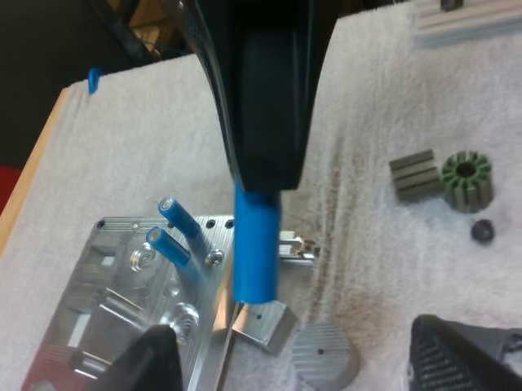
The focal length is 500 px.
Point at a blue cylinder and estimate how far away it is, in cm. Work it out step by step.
Location: (258, 209)
Edges: (234, 243), (278, 244)
Size in the image = sqrt((278 - 234)**2 + (244 - 243)**2) = 44 px
Physical size ~ 1.6 cm
Depth = focal length * physical size / size in the image = 500 * 1.6 / 44 = 18.2 cm
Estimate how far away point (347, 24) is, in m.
0.64
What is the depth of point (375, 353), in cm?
41.3
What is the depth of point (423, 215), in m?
0.46
